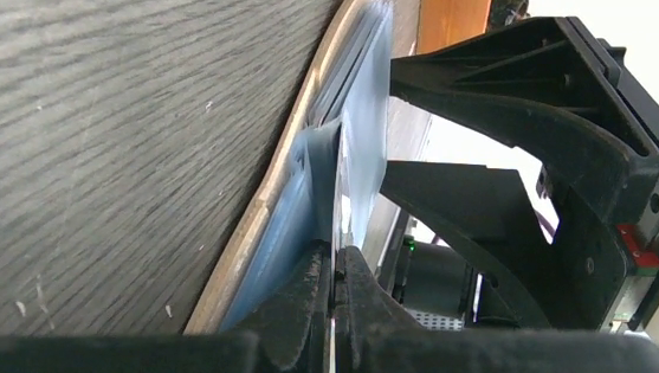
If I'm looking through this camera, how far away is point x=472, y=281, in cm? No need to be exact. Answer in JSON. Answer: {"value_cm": 43}
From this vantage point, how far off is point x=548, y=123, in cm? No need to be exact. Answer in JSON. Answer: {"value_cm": 16}
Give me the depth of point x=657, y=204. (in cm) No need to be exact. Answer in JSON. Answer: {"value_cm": 15}
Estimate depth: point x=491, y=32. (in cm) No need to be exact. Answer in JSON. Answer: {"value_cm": 21}
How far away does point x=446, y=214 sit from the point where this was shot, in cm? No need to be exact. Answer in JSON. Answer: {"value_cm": 22}
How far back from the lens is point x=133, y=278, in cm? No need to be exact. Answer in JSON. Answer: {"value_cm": 8}
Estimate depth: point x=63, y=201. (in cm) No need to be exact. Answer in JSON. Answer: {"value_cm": 6}
